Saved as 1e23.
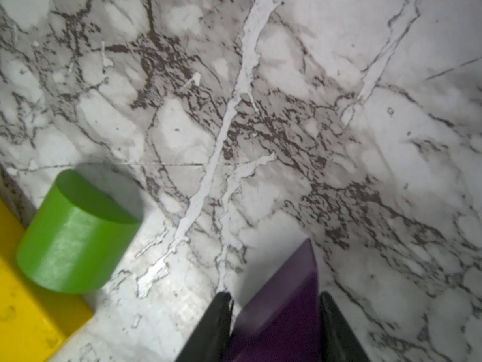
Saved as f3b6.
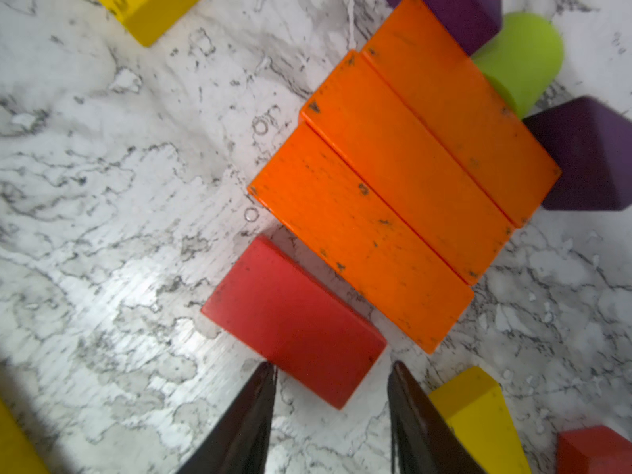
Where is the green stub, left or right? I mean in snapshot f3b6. Right
